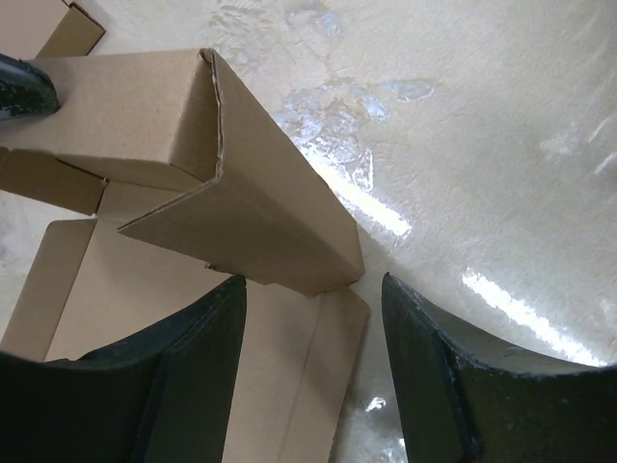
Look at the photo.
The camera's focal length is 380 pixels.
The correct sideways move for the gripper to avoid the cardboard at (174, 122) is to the right.
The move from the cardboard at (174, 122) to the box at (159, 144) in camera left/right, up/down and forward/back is 0.4 cm to the left, 0.5 cm down and 0.0 cm forward.
